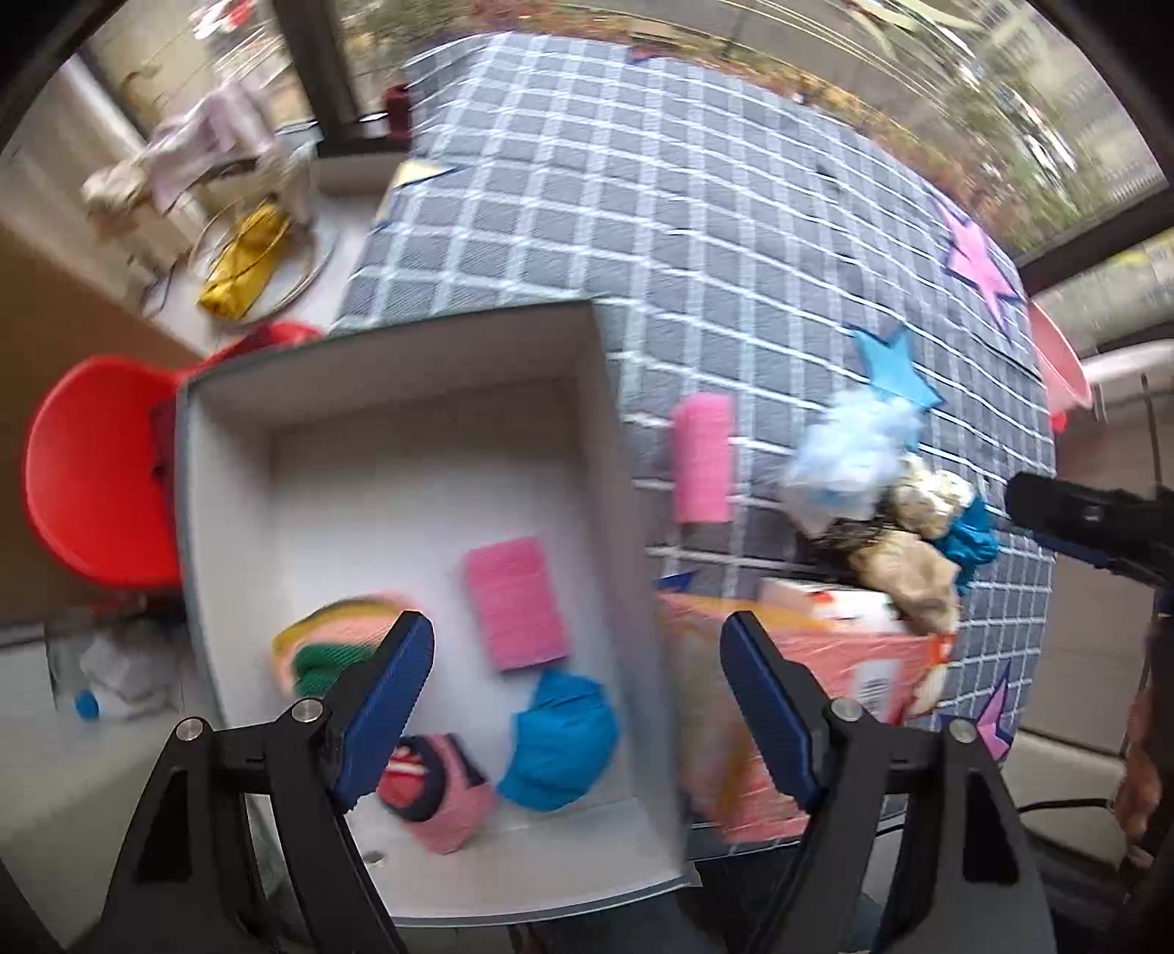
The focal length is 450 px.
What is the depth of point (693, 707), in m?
0.17
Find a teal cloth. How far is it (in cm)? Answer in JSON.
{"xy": [564, 740], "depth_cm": 20.0}
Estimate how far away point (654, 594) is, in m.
0.18
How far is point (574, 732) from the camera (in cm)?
20.3
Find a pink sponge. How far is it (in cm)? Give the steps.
Pixel: (507, 574)
Edge pixels: (499, 543), (531, 664)
Size in pixels = √((531 − 499)² + (664 − 543)²) = 125 px
Physical size ≈ 7.2 cm
Depth = focal length × physical size ÷ size in pixels = 450 × 7.2 ÷ 125 = 25.9 cm
